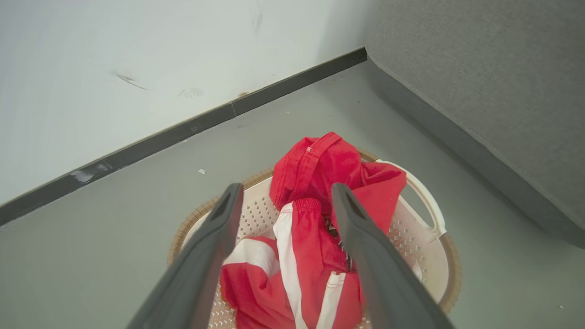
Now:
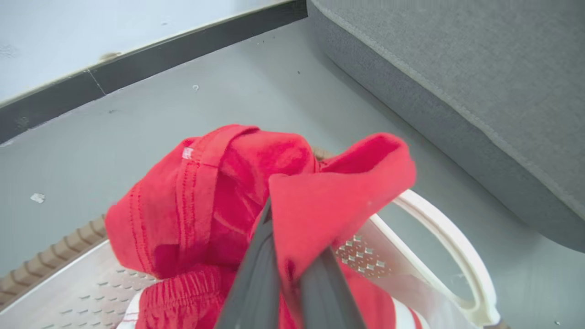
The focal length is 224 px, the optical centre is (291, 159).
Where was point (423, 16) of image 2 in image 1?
[440, 72]
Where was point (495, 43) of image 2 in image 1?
[483, 89]
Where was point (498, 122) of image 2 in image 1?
[493, 140]
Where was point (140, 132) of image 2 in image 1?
[255, 140]
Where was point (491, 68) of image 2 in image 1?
[483, 105]
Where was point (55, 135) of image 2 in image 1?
[208, 138]
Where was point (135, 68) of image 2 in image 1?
[254, 101]
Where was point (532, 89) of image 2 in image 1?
[510, 118]
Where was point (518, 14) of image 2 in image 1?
[495, 73]
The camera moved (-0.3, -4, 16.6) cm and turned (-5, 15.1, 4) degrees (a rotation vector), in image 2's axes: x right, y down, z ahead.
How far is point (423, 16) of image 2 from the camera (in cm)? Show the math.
Match in image 1: (440, 72)
Lens distortion: too large to triangulate
Depth: about 21.5 cm
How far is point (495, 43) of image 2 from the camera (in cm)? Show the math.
Match in image 1: (483, 89)
Lens distortion: too large to triangulate
Depth: about 18.6 cm
